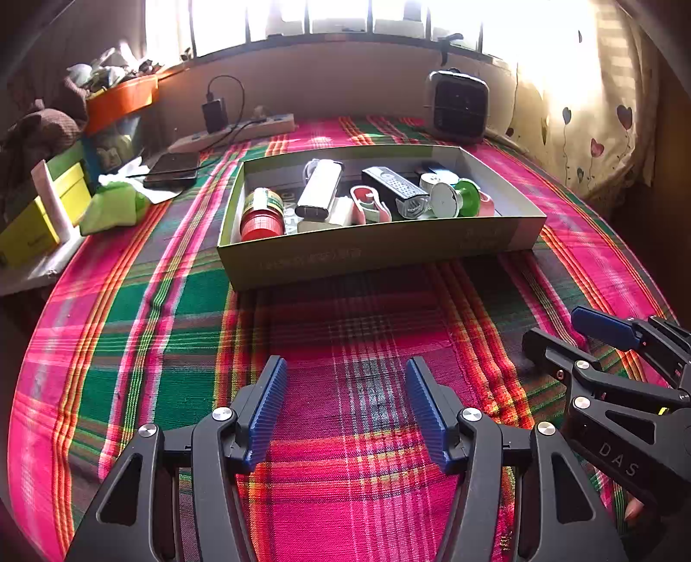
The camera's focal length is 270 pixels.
How far does pixel 159,413 lie from the point of view of this shot? It's 0.104m away.
What is the depth value of pixel 175,158? About 0.317m from the camera.
Between pixel 447,190 and pixel 276,357, which is nearer the lens? Looks like pixel 276,357.
Of pixel 240,403 and pixel 222,304, which one is farther from the camera? Pixel 222,304 is further away.
Pixel 221,212 is how far from the camera? 0.226m or so.
How far from pixel 276,357 is pixel 221,212? I'd say 0.179m.
How long would a straight line from pixel 240,403 to pixel 175,158 be? Looks like 0.415m.
